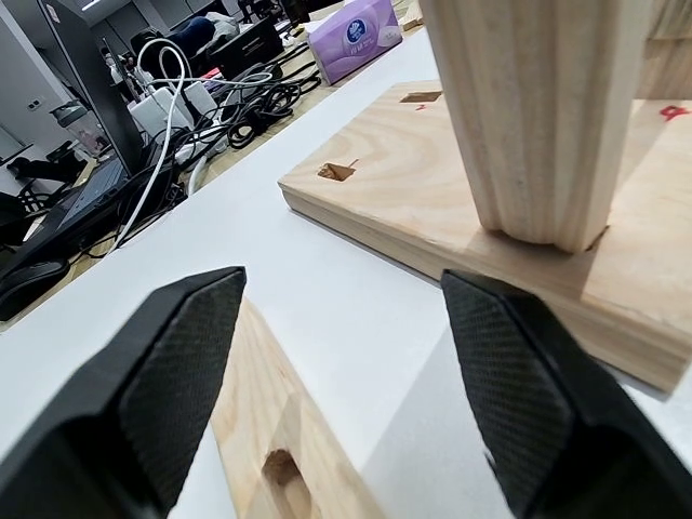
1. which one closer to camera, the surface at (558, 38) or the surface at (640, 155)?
It looks like the surface at (558, 38) is nearer.
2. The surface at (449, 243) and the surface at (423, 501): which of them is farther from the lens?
That's the surface at (449, 243).
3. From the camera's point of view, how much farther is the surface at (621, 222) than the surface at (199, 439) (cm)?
That's about 3.5 cm.
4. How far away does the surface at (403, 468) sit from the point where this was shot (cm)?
The surface at (403, 468) sits about 11.3 cm away.
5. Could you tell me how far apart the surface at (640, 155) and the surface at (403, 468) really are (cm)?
Somewhere around 14.7 cm.
